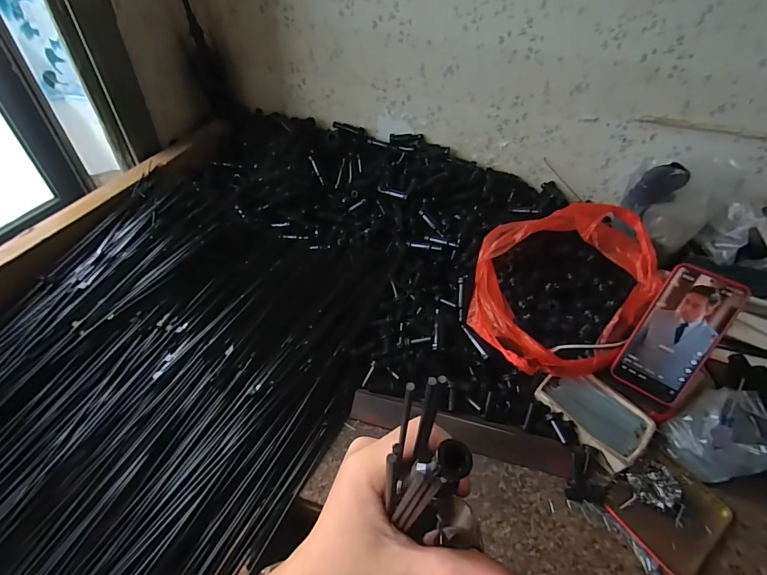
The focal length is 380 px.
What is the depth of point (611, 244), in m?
0.46
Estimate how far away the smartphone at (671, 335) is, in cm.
46.0
